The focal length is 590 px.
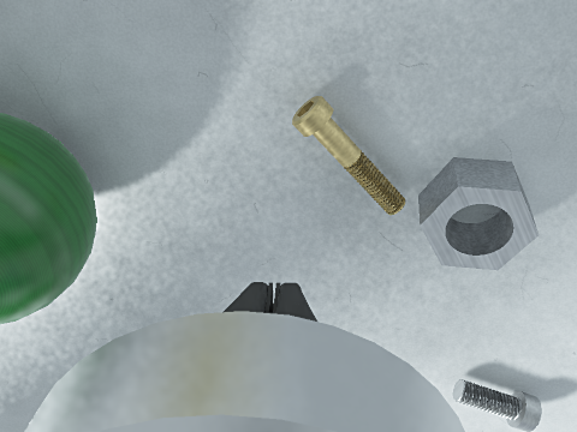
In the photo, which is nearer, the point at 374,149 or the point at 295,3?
the point at 295,3

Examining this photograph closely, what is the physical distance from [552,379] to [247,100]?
17.5 cm

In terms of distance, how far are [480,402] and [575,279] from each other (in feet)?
0.225

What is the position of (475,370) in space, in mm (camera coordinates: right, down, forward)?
(80, 66, 250)

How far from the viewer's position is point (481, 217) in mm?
202

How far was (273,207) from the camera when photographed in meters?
0.211

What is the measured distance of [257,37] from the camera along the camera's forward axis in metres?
0.174

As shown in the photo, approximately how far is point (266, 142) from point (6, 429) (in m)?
0.245

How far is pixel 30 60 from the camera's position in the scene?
189mm

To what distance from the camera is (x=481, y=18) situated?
161 millimetres

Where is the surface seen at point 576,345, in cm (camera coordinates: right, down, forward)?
(11.5, 5.2, 23.2)

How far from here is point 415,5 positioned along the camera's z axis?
0.531 feet

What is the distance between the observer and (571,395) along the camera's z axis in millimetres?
251

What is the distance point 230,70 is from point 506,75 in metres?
0.082

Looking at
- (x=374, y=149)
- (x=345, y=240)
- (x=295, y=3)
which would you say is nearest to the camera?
(x=295, y=3)

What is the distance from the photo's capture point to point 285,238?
0.720 feet

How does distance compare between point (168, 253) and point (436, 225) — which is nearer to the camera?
point (436, 225)
